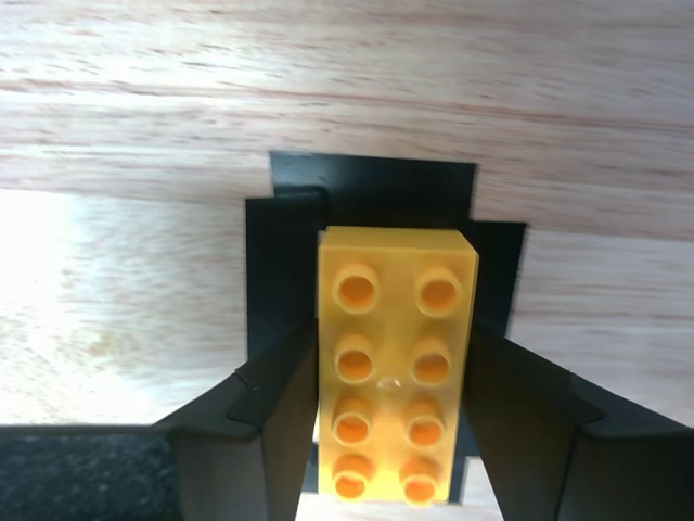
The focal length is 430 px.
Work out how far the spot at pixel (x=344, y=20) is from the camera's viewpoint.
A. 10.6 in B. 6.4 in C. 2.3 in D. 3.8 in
D.
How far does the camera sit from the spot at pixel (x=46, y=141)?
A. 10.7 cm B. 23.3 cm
A.
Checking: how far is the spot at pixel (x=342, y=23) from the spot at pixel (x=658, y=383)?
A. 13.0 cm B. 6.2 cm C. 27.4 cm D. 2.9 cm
A.
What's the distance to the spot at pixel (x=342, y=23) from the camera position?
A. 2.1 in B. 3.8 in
B.
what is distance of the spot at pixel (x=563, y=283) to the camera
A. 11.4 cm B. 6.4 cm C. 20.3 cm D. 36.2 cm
A.
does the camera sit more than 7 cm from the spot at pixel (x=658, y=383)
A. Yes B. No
A.
